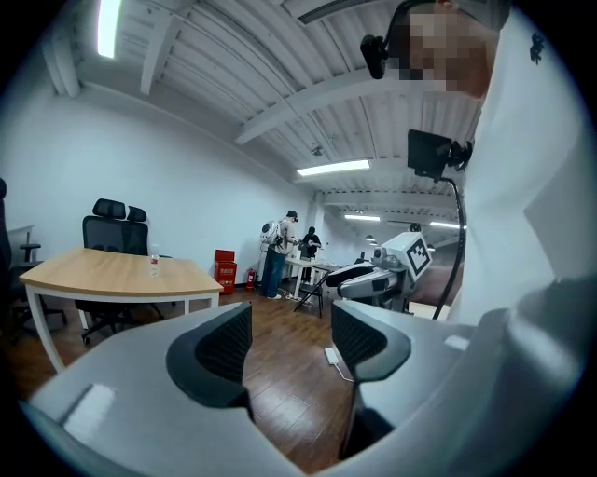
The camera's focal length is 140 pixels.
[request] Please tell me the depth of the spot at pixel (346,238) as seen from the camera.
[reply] 4.00 metres.
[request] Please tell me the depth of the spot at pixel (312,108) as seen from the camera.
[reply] 1.00 metres.
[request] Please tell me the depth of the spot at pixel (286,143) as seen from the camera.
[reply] 1.80 metres.
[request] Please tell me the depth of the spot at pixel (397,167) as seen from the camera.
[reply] 1.55 metres.
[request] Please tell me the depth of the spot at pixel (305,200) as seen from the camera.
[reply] 3.04 metres.
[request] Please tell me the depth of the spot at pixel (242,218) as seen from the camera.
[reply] 1.98 metres.
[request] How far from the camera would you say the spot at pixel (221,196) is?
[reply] 1.68 metres.
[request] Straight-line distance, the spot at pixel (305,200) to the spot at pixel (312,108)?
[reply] 2.07 metres.
